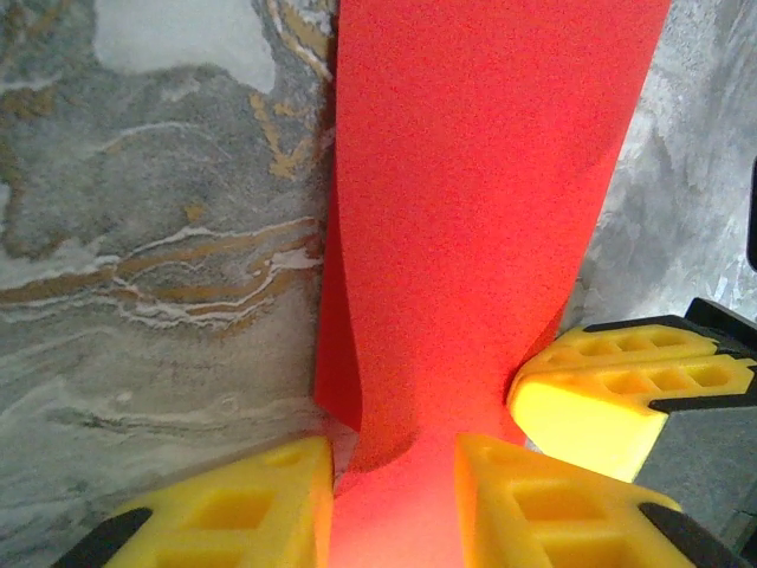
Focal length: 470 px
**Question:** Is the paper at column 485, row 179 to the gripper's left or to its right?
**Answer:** right

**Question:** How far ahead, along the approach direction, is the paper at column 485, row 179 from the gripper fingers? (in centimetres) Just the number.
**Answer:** 3.0

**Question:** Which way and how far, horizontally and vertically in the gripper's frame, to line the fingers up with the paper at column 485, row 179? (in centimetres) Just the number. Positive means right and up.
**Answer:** (2.0, 4.9)

